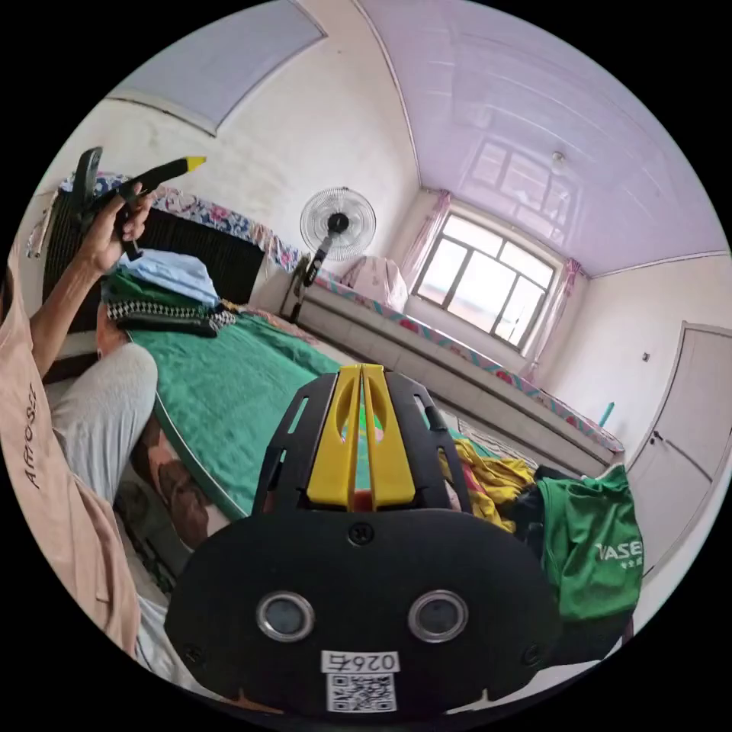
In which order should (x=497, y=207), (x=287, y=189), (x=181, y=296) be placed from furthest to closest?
(x=497, y=207)
(x=287, y=189)
(x=181, y=296)

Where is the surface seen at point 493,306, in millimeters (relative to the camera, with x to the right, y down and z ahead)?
(2898, -1516, 4425)

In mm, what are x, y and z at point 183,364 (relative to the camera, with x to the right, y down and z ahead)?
(-787, -32, 705)

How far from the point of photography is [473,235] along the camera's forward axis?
14.022ft

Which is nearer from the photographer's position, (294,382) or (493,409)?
(294,382)

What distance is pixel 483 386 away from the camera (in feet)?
6.966

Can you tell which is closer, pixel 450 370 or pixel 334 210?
pixel 334 210

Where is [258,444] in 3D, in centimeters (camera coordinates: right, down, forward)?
(-34.3, 22.3, 59.0)

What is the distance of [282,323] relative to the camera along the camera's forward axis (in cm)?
174.1

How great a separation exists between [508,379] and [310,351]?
2.000 meters

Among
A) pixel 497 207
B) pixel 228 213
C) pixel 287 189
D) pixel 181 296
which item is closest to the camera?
pixel 181 296

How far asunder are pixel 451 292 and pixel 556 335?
2.739 metres

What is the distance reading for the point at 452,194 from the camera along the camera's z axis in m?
3.957

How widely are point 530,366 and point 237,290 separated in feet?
18.264

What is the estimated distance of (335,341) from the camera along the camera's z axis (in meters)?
2.523

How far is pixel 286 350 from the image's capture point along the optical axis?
4.400ft

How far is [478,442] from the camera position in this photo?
125.8cm

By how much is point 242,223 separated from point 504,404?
3121mm

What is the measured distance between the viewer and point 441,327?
15.240 feet

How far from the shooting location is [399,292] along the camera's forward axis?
4.016m

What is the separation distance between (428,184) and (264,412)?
19.847 feet

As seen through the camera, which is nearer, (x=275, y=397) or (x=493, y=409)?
(x=275, y=397)

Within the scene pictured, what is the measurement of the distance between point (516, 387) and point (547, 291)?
388.2 cm
